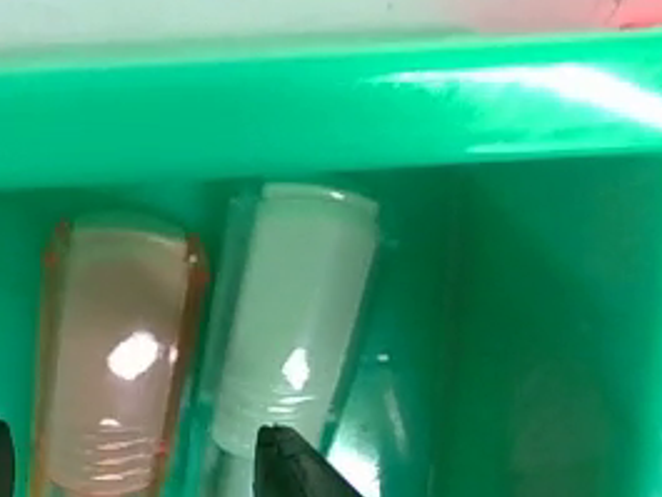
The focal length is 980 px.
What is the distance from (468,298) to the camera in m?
0.158

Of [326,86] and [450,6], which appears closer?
[326,86]

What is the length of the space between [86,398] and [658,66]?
10.6cm

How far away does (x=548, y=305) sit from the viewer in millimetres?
119

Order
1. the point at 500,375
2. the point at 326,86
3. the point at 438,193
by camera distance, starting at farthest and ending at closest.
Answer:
the point at 438,193, the point at 500,375, the point at 326,86

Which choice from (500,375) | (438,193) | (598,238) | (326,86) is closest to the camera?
(326,86)

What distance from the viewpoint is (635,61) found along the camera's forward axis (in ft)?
0.275

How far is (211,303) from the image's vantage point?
160 millimetres

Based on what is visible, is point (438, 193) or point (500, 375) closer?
point (500, 375)

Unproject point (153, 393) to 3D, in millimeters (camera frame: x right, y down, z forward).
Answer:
(-29, 24, 159)

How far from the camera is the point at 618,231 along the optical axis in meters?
0.100

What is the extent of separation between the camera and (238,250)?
152 mm

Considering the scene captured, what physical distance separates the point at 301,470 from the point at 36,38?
3.21 inches

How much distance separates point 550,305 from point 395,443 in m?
0.067

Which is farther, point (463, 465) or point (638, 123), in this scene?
point (463, 465)

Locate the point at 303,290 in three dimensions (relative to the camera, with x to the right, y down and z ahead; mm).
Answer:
(-5, 7, 150)

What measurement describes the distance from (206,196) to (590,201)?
0.072 metres

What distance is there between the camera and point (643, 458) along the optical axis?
0.317ft

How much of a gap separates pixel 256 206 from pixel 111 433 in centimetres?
4.6

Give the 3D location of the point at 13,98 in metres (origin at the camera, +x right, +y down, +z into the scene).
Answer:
(-0.026, -0.013, 0.079)

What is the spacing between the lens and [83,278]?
6.02 inches

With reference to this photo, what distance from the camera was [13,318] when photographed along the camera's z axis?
16.6cm
